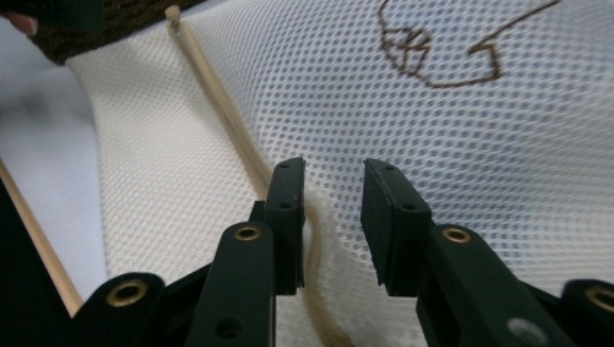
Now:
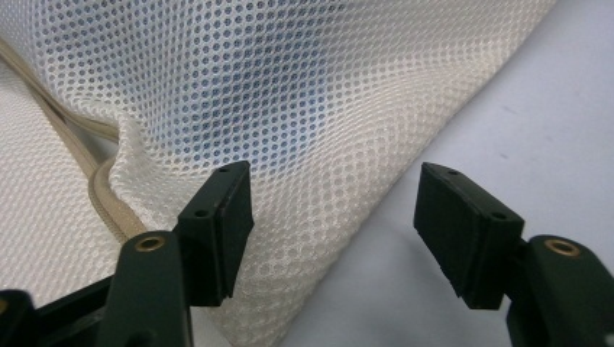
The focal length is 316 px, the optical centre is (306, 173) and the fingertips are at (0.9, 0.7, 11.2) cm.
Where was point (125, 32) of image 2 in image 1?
[349, 115]
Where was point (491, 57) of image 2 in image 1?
out of view
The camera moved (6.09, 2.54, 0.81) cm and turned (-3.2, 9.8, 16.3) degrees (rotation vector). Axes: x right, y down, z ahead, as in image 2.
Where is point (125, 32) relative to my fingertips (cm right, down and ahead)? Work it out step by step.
Match in image 1: (349, 115)
Lens distortion: small
Without the rotation = (349, 115) rotated by (3.2, -9.8, -16.3) degrees = (275, 95)
Parallax in x = 275 - 125 = 150 px
Pixels from centre = 275 - 306 = -31 px
Depth = (focal length · move right - pixels from centre · move ahead) / parallax = (316 · 6.09 - (-31) · 0.81) / 150 = (1924.44 - (-25.11)) / 150 = 1949.55 / 150 = 13.0 cm
Right of the camera = (x - centre x) · depth / focal length = (125 - 306) · 13.0 / 316 = -7.4 cm
Down from the camera = (y - centre y) · depth / focal length = (32 - 173) · 13.0 / 316 = -5.8 cm
Offset = (right, down, depth) - fingertips = (-7.4, -5.8, 13.0) - (0.9, 0.7, 11.2) = (-8.3, -6.5, 1.8) cm
Would closing now pinch that exact spot? no
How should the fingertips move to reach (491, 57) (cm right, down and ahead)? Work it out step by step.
Match in image 1: out of view, so can't triangulate
Depth ≈ 13.9 cm
Right of the camera = (x - centre x) · depth / focal length = (491 - 306) · 13.9 / 316 = 8.1 cm
Down from the camera = (y - centre y) · depth / focal length = (57 - 173) · 13.9 / 316 = -5.1 cm
Offset = (right, down, depth) - fingertips = (8.1, -5.1, 13.9) - (0.9, 0.7, 11.2) = (7.2, -5.8, 2.7) cm
Would closing now pinch that exact spot? no
